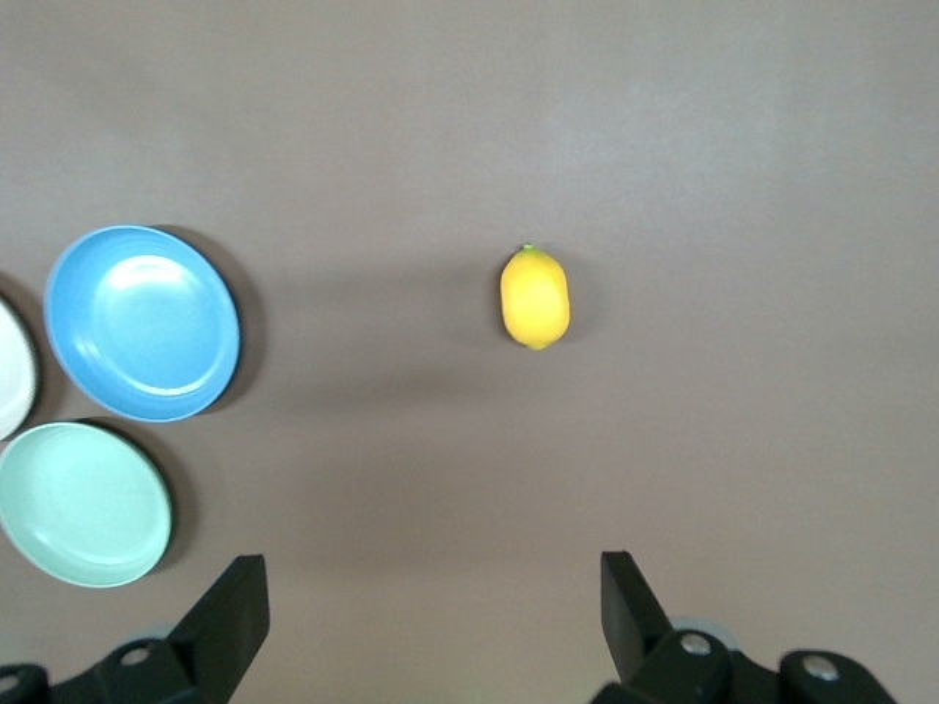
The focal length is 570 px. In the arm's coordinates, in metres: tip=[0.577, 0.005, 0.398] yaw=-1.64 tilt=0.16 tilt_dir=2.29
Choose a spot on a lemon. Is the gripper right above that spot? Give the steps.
Lemon: at (536, 307)
Going straight down, the gripper lands at: (504, 323)
Gap right in the image ≈ 0.030 m
Gap up in the image ≈ 0.024 m
Image right, in the arm's axes = (cos(yaw), sin(yaw)) = (cos(-1.64), sin(-1.64)) = (-0.069, -0.998)
Image up, in the arm's axes = (-sin(yaw), cos(yaw)) = (0.998, -0.069)
Move = gap right × image right + gap up × image up = 0.030 × (-0.069, -0.998) + 0.024 × (0.998, -0.069) = (0.022, -0.032) m
Target = tip + move = (0.577, 0.005) + (0.022, -0.032) = (0.599, -0.027) m
Length of the move = √(0.022² + (-0.032)²) = 0.039 m
Lined up (within 0.02 m)? 0.039 ≥ 0.02, so no
